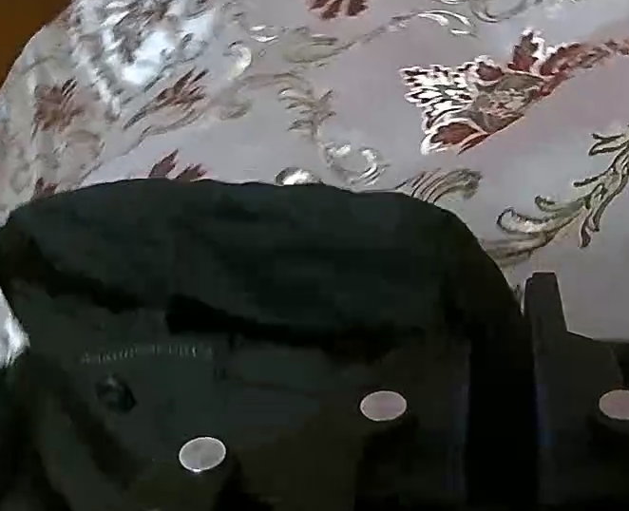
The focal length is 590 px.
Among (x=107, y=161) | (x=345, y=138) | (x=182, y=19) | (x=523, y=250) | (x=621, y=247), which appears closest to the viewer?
(x=621, y=247)

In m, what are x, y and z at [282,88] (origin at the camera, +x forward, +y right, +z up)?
(0.441, -0.027, 0.126)

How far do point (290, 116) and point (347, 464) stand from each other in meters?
0.36

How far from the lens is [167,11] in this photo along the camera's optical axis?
786 mm

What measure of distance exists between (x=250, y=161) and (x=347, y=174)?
7.4 centimetres

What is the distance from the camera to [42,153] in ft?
2.92

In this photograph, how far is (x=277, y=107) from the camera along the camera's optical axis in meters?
0.42

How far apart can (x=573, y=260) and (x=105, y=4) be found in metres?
1.01

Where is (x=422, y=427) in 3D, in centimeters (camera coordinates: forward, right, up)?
(8.0, 1.4, -2.5)

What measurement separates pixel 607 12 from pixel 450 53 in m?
0.13

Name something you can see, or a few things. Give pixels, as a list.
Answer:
- dark fabric [259,263]

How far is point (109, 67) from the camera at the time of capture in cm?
89.3

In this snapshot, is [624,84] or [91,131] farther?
[91,131]

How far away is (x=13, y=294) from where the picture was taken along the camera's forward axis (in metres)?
0.25

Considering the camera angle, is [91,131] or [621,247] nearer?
[621,247]

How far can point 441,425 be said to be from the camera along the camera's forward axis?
80 millimetres

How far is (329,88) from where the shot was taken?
16.59 inches

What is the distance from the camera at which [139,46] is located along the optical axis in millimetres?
825
